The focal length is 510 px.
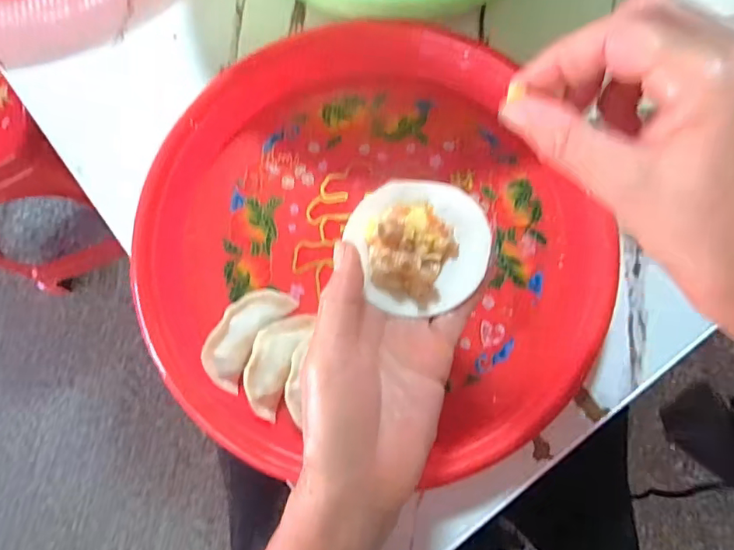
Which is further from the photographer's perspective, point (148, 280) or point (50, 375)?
point (50, 375)

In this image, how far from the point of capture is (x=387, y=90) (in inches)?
15.22

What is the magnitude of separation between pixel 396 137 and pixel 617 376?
231mm

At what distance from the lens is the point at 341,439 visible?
22.7 cm

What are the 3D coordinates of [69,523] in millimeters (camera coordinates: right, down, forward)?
(-562, 469, 965)

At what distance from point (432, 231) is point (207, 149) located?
0.196 meters

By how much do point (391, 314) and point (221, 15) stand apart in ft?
0.966

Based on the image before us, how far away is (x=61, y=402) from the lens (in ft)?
3.326

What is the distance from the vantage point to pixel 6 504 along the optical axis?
0.974 metres

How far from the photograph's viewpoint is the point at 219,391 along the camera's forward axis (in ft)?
1.139

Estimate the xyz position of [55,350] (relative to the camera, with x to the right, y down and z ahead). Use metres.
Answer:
(-0.631, 0.154, 1.035)

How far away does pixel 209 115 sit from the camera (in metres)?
0.365

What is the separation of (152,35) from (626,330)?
424mm

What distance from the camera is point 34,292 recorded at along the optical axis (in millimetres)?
1063

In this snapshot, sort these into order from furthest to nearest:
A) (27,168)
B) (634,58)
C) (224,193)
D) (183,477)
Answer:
(183,477) → (27,168) → (224,193) → (634,58)

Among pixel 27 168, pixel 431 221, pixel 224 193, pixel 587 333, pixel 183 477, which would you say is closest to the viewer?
pixel 431 221

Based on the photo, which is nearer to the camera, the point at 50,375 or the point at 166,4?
the point at 166,4

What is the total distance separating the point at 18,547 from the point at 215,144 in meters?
1.005

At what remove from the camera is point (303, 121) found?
1.266ft

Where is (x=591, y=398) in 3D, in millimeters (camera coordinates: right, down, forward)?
(153, 84, 348)

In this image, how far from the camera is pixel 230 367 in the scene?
0.345 m

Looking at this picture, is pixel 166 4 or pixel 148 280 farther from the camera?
pixel 166 4

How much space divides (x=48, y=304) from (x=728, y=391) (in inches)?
45.54
